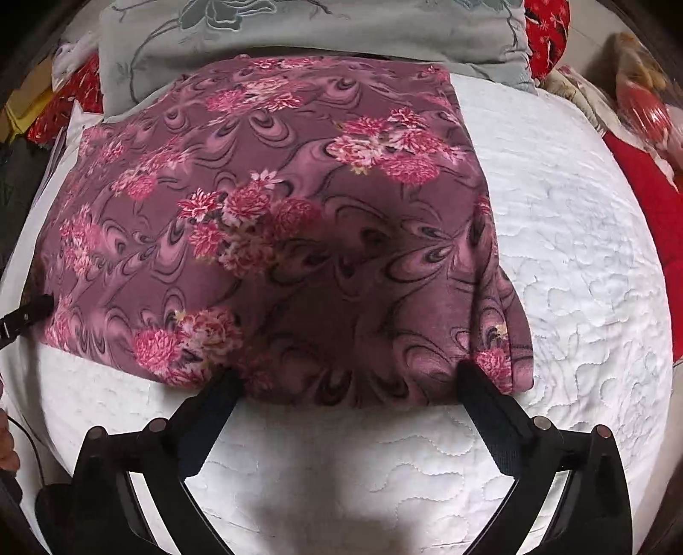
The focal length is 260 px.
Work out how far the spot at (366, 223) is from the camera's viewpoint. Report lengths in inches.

3.8in

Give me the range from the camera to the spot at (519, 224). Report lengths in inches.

4.8in

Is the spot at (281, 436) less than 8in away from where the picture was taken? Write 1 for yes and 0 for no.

1

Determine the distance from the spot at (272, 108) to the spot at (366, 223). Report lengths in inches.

3.4in

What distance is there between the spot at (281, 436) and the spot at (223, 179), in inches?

4.4in

